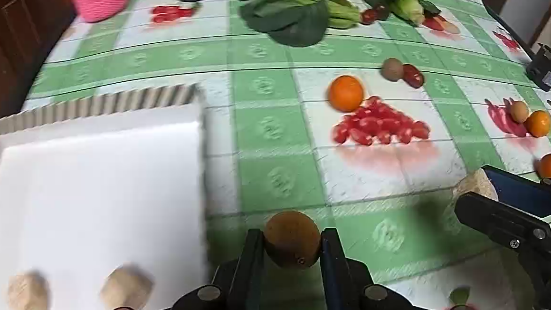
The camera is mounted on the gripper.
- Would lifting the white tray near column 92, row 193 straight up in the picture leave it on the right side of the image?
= no
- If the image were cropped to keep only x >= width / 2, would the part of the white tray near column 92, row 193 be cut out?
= yes
